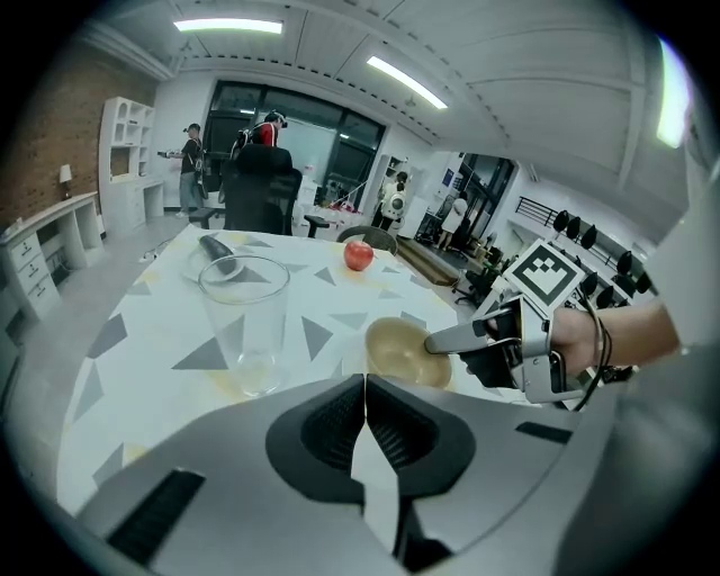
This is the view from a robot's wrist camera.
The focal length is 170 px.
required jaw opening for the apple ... 0.075m
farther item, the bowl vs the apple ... The apple
